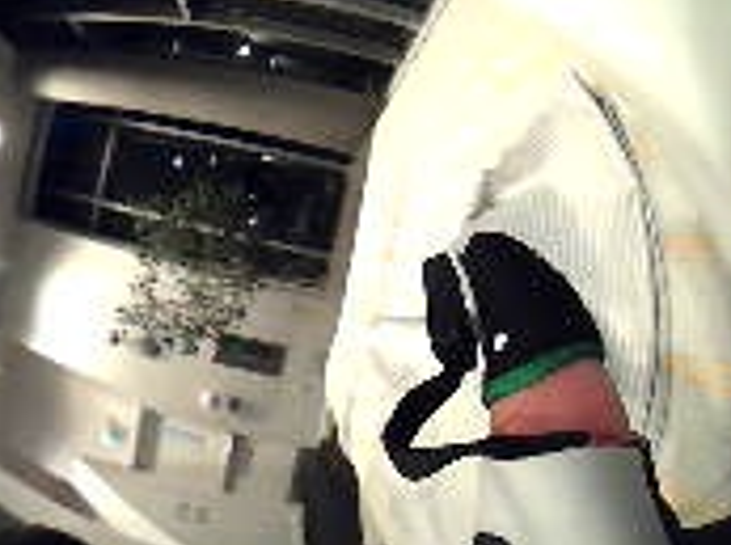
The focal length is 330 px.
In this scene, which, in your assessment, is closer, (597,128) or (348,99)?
(597,128)

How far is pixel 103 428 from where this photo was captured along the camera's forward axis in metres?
2.801

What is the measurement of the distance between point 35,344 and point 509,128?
4388 mm

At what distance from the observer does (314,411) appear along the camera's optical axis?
127.50 inches

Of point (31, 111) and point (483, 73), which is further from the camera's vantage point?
point (31, 111)

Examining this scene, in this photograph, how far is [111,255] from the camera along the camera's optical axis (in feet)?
8.969

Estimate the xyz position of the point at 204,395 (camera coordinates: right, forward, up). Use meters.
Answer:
(-1.480, 2.864, -1.239)

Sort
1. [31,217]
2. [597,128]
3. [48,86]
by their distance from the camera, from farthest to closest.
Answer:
1. [31,217]
2. [48,86]
3. [597,128]

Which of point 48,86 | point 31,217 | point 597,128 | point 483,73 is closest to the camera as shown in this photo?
point 597,128

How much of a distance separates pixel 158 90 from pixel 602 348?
3.056 m

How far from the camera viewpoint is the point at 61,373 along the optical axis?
2.700 metres

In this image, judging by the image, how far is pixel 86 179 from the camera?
9.506ft

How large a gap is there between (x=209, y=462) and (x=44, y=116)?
4401 mm

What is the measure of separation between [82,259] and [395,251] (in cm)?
358.0

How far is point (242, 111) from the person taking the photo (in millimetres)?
2317

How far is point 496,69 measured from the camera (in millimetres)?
354

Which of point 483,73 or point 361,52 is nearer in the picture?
point 483,73

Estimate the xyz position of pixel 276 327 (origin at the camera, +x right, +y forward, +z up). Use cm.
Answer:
(-85.5, 317.0, -56.1)

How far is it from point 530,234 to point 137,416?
3944 mm

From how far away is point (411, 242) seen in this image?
0.564 meters

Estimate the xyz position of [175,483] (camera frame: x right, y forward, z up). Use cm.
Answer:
(-199.9, 302.6, -252.4)

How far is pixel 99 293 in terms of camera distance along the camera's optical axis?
8.820 ft

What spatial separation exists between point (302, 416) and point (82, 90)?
3769 millimetres
